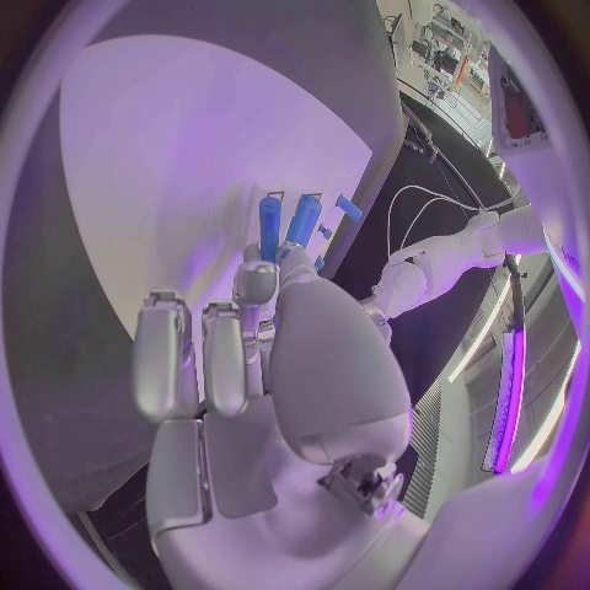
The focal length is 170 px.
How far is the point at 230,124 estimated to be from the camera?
71 millimetres

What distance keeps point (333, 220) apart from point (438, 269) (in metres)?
0.251

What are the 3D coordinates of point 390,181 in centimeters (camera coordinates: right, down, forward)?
(44.1, -39.8, 58.6)

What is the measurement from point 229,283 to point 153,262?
0.080 meters

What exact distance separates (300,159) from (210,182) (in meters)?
0.087

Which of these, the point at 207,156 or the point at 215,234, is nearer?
the point at 207,156

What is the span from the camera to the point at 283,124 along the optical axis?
0.096m

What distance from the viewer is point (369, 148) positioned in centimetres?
23.7

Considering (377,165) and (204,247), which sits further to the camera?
(377,165)

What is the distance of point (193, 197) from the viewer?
8.0 cm

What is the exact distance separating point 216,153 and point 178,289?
80mm

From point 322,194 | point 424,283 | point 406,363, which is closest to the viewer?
point 322,194

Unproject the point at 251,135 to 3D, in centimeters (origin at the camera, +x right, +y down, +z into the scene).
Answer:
(-2.4, -8.0, 8.5)

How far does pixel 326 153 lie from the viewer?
0.502 feet

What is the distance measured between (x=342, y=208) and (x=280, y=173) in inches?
5.83

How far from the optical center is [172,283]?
0.325 ft

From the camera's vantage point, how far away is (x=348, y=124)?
0.151 m

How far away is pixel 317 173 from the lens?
0.543ft

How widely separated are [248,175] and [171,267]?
73 mm

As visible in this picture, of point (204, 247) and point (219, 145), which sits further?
point (204, 247)

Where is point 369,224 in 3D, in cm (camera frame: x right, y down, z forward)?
(39.3, -27.7, 73.7)

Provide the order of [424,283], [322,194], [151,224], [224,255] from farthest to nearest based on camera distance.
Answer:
1. [424,283]
2. [322,194]
3. [224,255]
4. [151,224]

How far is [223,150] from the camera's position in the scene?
0.077 metres
